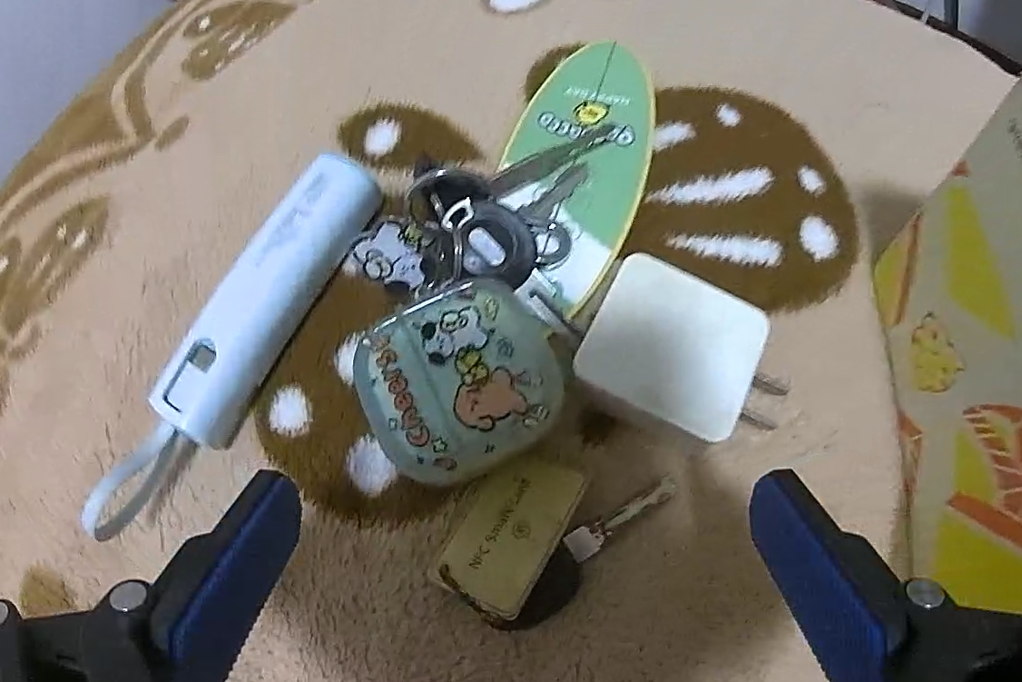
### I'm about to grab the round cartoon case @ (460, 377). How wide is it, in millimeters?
56 mm

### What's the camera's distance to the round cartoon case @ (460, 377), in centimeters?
15.4 cm

